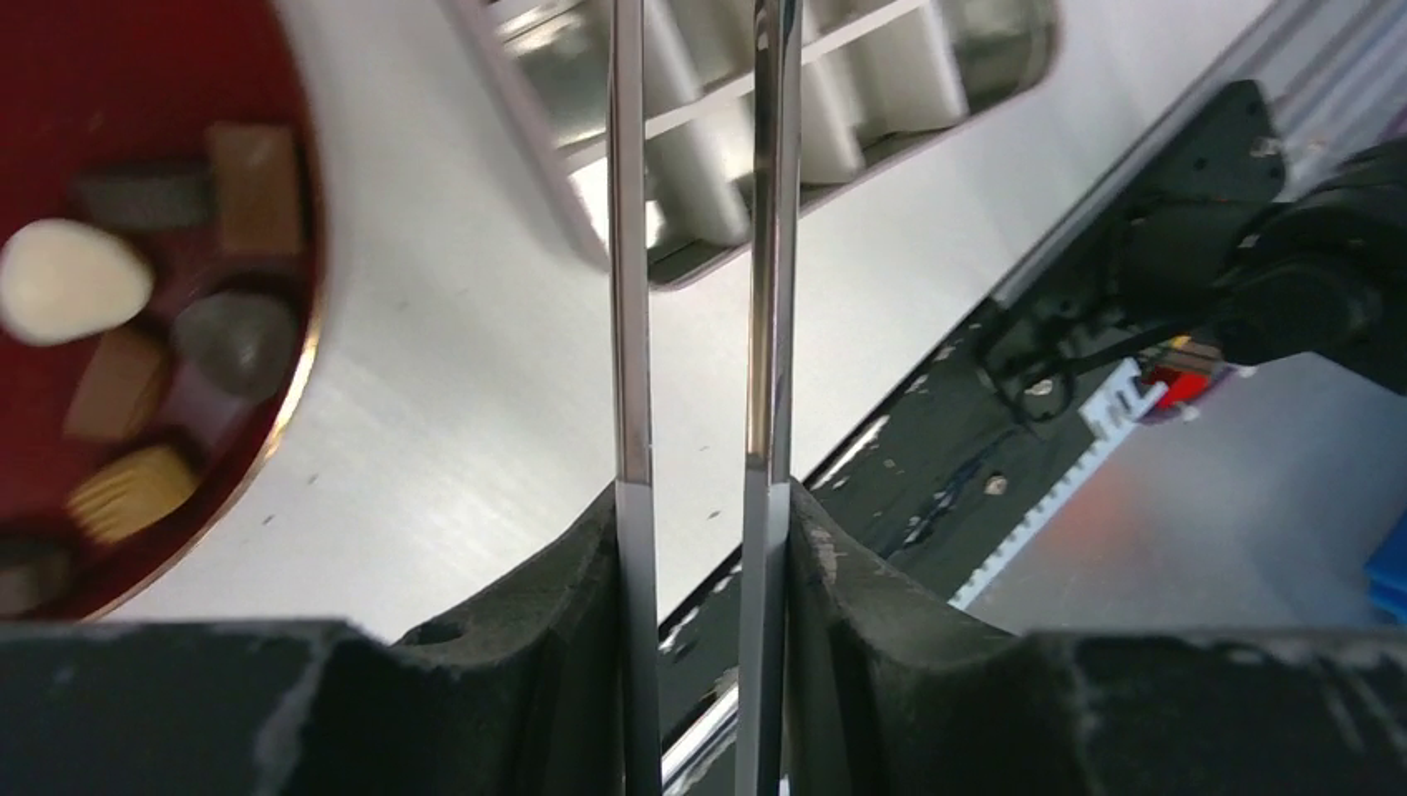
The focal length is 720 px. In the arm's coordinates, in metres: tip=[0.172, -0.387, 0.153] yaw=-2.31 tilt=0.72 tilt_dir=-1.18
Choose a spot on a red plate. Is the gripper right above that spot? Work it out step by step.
Red plate: at (133, 70)
Where the gripper would land: (580, 367)
Offset right in the image ~ -0.125 m
Offset up in the image ~ 0.099 m
Image right, in the arm's axes = (cos(yaw), sin(yaw)) = (cos(-2.31), sin(-2.31)) = (-0.674, -0.739)
Image up, in the arm's axes = (-sin(yaw), cos(yaw)) = (0.739, -0.674)
Move = offset right * image right + offset up * image up = -0.125 * (-0.674, -0.739) + 0.099 * (0.739, -0.674) = (0.157, 0.026) m
Target = tip + move = (0.172, -0.387) + (0.157, 0.026) = (0.329, -0.361) m
Length of the move = sqrt(0.157**2 + 0.026**2) = 0.159 m
Lined up (within 0.02 m)? 0.159 >= 0.02, so no
